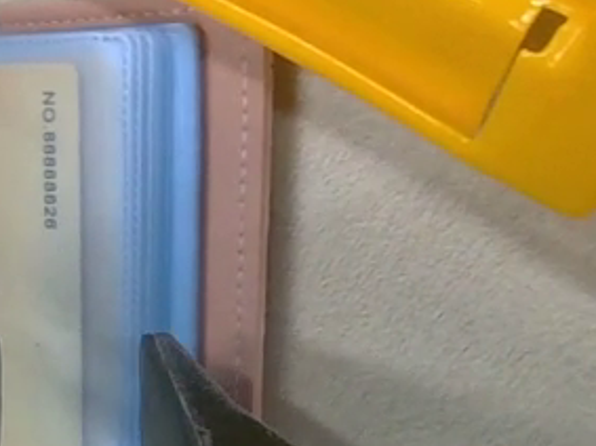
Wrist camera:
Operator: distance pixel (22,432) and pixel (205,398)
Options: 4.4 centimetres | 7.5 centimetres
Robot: 7.5 centimetres
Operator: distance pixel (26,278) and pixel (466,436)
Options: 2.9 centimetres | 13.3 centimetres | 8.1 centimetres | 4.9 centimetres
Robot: 8.1 centimetres
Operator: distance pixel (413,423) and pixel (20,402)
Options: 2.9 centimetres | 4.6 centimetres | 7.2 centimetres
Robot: 7.2 centimetres
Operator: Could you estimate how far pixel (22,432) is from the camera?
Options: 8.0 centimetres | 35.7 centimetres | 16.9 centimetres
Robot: 16.9 centimetres
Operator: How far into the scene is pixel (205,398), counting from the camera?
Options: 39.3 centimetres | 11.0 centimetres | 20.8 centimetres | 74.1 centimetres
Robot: 11.0 centimetres
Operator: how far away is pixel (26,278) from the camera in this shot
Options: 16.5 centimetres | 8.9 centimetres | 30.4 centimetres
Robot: 16.5 centimetres
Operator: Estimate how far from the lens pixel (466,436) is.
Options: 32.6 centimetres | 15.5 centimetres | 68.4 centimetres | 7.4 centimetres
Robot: 15.5 centimetres
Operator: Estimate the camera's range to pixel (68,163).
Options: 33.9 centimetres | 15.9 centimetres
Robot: 15.9 centimetres
